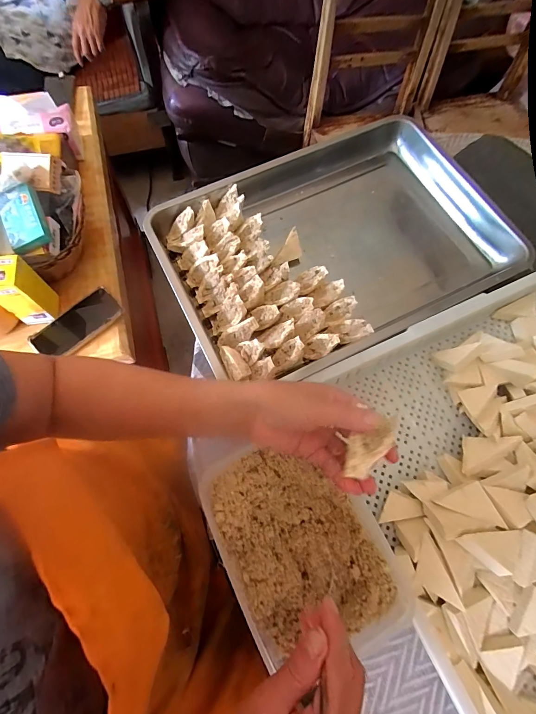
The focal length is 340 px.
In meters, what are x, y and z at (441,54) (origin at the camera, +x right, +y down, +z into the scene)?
(0.575, -1.007, 1.140)

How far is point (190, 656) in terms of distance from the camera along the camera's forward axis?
358 millimetres

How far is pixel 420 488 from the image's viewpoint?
0.41m

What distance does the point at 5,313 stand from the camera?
587 millimetres

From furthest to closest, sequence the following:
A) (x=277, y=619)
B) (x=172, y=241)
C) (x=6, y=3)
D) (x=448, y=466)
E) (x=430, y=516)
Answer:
(x=6, y=3) → (x=172, y=241) → (x=448, y=466) → (x=430, y=516) → (x=277, y=619)

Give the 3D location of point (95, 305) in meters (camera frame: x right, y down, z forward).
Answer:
(-0.395, -0.119, 0.769)

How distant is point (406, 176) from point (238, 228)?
347 millimetres

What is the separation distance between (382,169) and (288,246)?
264mm

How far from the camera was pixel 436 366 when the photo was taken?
0.48m

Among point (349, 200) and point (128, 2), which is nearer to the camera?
point (349, 200)

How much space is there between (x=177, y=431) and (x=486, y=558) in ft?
1.07

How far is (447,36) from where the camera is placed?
3.612 feet

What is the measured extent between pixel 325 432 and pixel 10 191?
2.154 ft

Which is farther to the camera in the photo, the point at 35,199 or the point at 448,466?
the point at 35,199

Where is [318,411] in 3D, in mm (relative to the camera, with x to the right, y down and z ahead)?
(43, 46, 291)

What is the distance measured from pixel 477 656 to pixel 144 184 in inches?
68.08

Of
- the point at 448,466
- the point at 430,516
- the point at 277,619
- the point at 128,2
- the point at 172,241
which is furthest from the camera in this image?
the point at 128,2

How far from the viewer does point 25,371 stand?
0.30m

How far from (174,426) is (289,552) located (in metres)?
0.18

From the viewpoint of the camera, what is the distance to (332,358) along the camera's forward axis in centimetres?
43.7

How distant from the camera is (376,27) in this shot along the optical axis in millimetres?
1032

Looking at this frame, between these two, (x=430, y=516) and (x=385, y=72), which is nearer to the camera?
(x=430, y=516)

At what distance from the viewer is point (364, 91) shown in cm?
125.5
